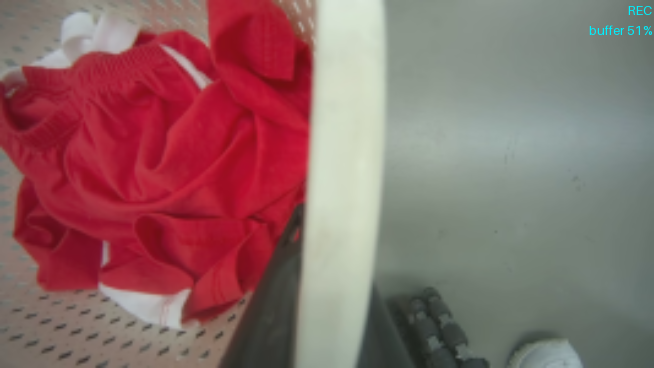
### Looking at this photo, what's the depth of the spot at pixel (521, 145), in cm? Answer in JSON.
{"value_cm": 29}

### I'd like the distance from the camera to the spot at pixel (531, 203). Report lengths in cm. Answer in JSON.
{"value_cm": 30}

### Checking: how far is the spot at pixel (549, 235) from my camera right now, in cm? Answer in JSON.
{"value_cm": 29}

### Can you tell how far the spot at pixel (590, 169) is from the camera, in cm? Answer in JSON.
{"value_cm": 28}

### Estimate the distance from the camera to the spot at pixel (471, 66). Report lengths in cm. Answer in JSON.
{"value_cm": 30}

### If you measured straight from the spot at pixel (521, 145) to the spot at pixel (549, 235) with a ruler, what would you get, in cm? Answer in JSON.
{"value_cm": 11}

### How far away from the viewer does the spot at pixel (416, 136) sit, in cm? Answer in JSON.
{"value_cm": 32}

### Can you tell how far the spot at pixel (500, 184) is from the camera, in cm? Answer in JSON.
{"value_cm": 30}

